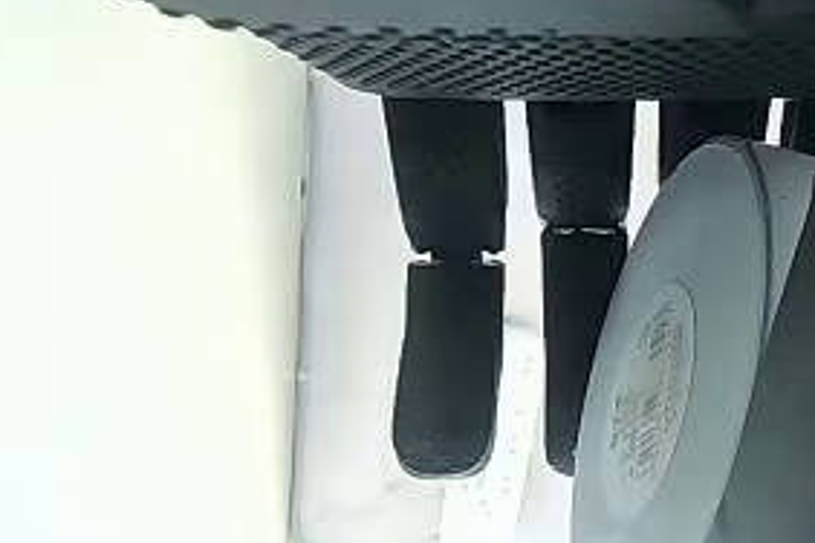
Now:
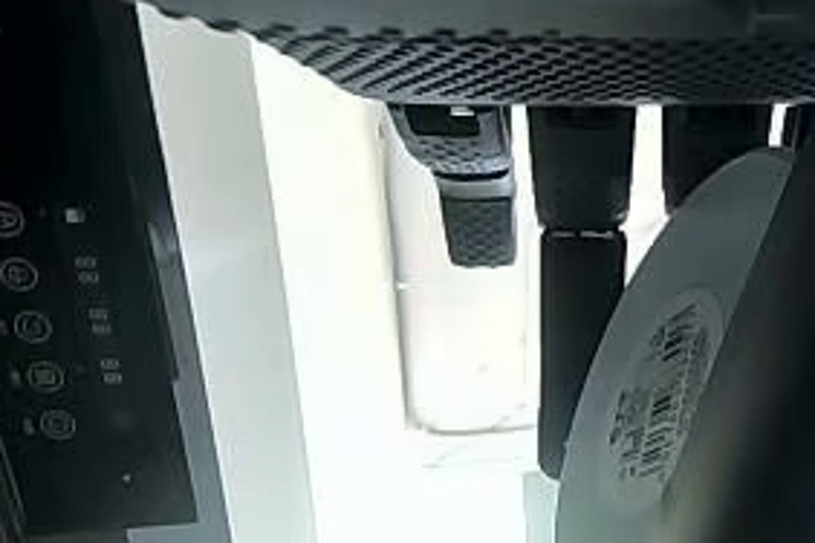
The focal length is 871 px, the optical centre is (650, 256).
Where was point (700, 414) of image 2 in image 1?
on the gripper
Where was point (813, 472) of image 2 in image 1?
on the gripper
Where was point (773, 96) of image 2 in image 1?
on the gripper
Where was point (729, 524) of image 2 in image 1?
on the gripper
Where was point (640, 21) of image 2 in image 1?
on the gripper
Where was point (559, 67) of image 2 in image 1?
on the gripper
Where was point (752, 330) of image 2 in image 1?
on the gripper
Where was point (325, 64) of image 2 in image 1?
on the gripper
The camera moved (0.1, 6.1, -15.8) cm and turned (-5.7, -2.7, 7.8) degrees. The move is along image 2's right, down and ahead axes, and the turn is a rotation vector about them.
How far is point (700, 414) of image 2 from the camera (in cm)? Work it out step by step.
In image 1: it moves with the camera, so can't triangulate
Depth by eye ~ 8.1 cm
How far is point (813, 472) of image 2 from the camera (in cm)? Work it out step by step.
In image 1: it moves with the camera, so can't triangulate
Depth by eye ~ 6.6 cm
